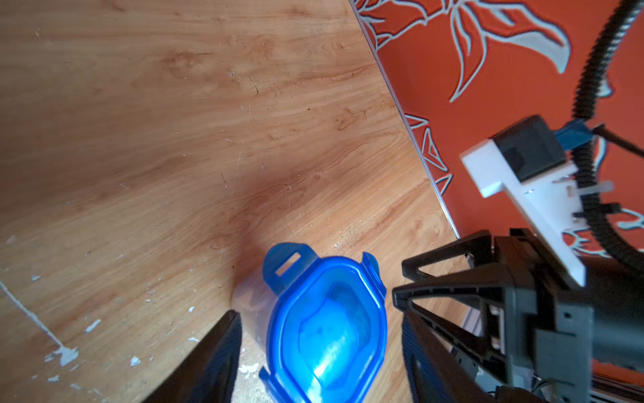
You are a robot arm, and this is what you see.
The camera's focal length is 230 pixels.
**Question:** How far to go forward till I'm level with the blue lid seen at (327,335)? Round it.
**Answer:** 0.03 m

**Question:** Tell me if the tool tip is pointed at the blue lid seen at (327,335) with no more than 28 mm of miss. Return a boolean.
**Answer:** false

